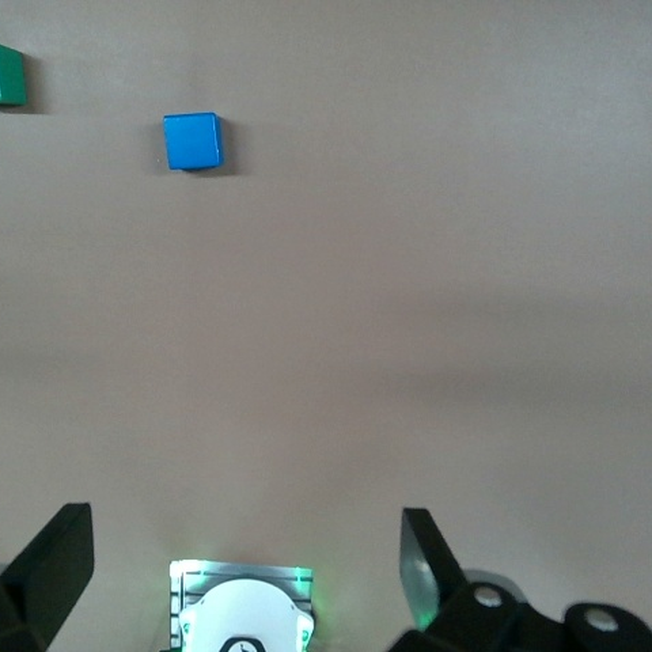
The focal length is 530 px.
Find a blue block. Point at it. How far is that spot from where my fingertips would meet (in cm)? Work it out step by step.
Where the fingertips would meet: pixel (252, 519), depth ≈ 16.4 cm
Blue block: pixel (194, 139), depth ≈ 50.5 cm
Forward = object depth - fingertip depth = 50.5 - 16.4 = 34.1 cm
Right of the fingertips ≈ -7.8 cm
Down from the fingertips ≈ -24.2 cm
Straight-line distance = √(forward² + right² + down²) = √(34.1² + (-7.8)² + (-24.2)²) = 42.5 cm
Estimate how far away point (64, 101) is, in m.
0.536
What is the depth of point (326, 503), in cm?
69.1
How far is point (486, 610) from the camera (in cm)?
10.0
